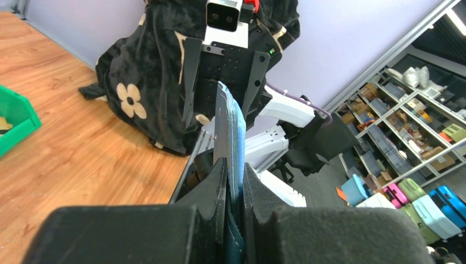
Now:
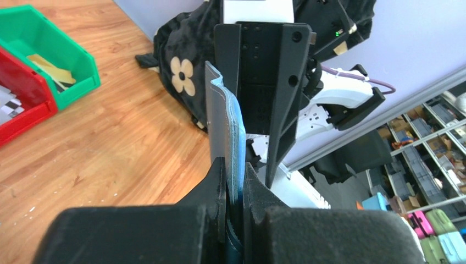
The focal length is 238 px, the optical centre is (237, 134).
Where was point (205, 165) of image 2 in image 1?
[170, 183]
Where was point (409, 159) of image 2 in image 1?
[374, 138]
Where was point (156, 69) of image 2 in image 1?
[103, 98]
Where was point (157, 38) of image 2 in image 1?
[99, 67]
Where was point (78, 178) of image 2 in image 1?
[28, 226]
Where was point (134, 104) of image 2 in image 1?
[84, 137]
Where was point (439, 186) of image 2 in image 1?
[404, 157]
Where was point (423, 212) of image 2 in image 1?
[396, 184]
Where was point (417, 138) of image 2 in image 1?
[377, 117]
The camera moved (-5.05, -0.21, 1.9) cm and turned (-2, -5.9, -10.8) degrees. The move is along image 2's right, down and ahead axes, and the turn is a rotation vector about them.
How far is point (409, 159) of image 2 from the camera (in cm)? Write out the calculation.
Same point in image 1: (374, 138)
Lens distortion: small
Without the rotation = (374, 138) rotated by (2, 5.9, 10.8) degrees = (406, 159)
Disparity in x = 406 - 409 = -3 px, too small to triangulate
Depth by eye ≈ 439.9 cm
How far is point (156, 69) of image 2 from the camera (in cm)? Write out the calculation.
Same point in image 1: (103, 98)
Lens distortion: small
Without the rotation = (103, 98) rotated by (2, 5.9, 10.8) degrees = (142, 70)
Disparity in x = 142 - 156 = -14 px
Pixels from centre = 142 - 237 = -95 px
Depth = (focal length · move right - pixels from centre · move ahead) / disparity = (238 · (-5.05) - (-95) · 1.9) / (-14) = (-1201.9 - (-180.5)) / (-14) = -1021.4 / (-14) = 73.0 cm
